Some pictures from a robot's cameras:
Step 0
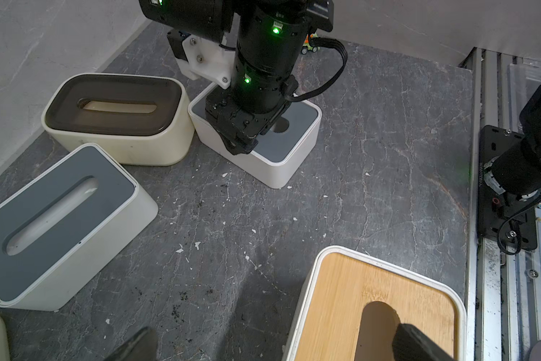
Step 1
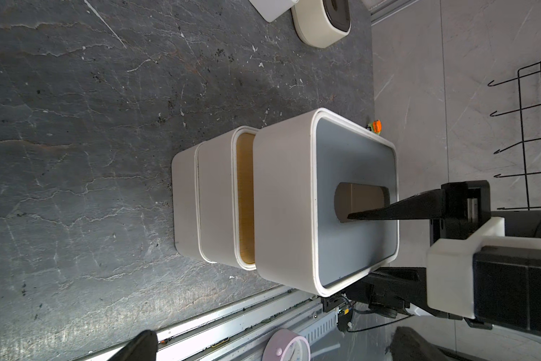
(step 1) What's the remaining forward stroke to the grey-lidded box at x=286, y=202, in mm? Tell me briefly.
88 mm ahead.
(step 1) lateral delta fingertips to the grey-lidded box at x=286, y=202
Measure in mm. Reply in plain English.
7 mm right to line up with the grey-lidded box at x=286, y=202.
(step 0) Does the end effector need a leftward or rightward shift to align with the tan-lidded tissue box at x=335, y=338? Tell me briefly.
Pretty sure it's right.
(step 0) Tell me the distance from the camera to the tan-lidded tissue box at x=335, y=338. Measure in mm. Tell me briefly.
About 185 mm from the camera.
